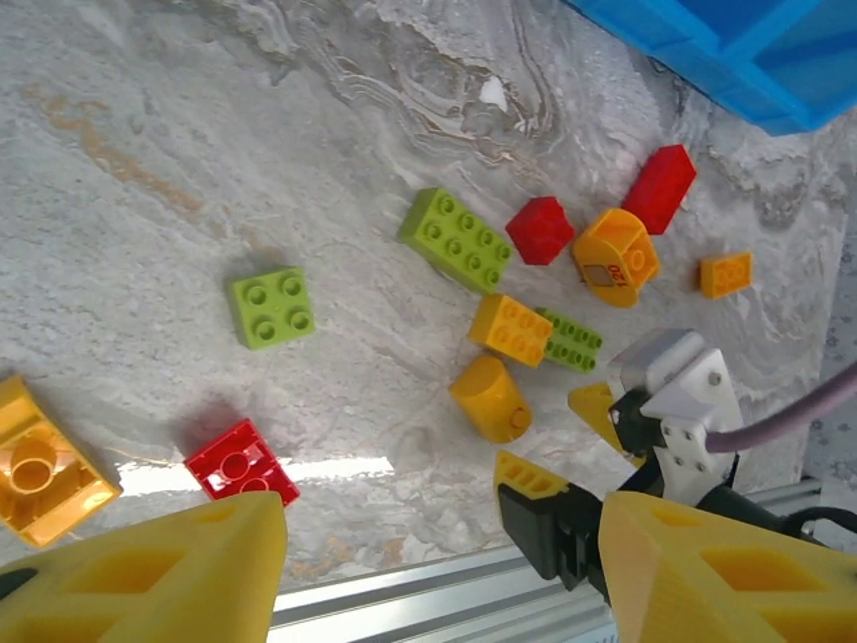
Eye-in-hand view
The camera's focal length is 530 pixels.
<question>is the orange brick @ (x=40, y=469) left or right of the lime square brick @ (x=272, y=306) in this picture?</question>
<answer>left</answer>
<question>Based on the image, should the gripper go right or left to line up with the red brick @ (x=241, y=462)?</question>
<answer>left</answer>
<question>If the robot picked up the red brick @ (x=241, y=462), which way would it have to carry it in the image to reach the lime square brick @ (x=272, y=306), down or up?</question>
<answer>up</answer>
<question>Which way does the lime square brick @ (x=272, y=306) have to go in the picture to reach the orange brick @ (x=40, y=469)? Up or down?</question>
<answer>down</answer>
